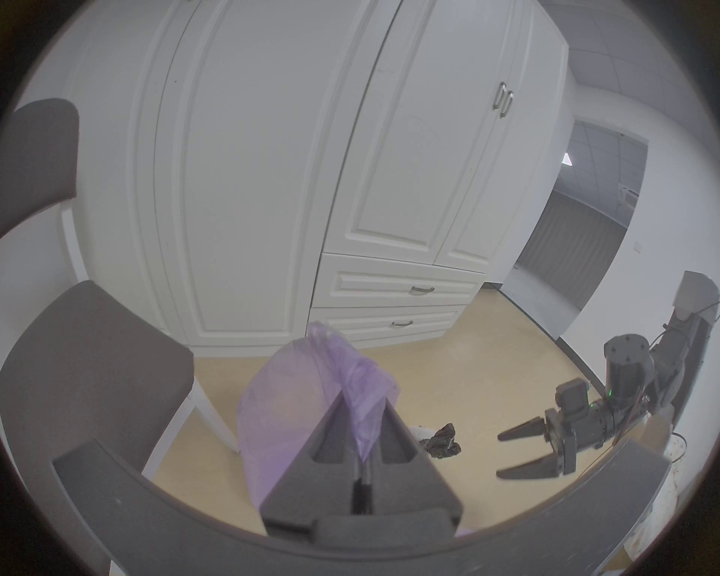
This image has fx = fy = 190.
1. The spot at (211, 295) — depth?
Looks like 44.2 centimeters.
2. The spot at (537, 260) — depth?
Looks like 435.0 centimeters.
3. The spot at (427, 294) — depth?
Looks like 74.2 centimeters.
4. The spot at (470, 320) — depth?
Looks like 131.7 centimeters.
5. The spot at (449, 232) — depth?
Looks like 59.9 centimeters.
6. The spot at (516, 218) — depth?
Looks like 67.5 centimeters.
